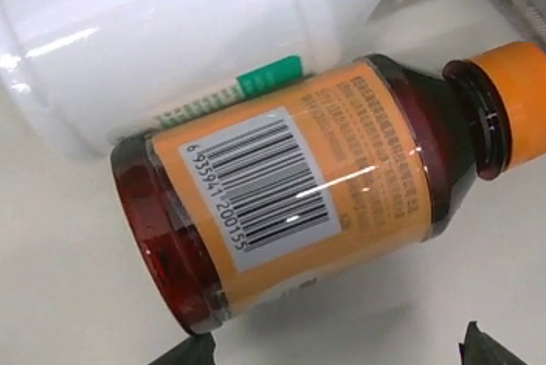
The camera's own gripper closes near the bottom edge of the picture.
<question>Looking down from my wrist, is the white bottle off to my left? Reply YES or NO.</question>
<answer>YES</answer>
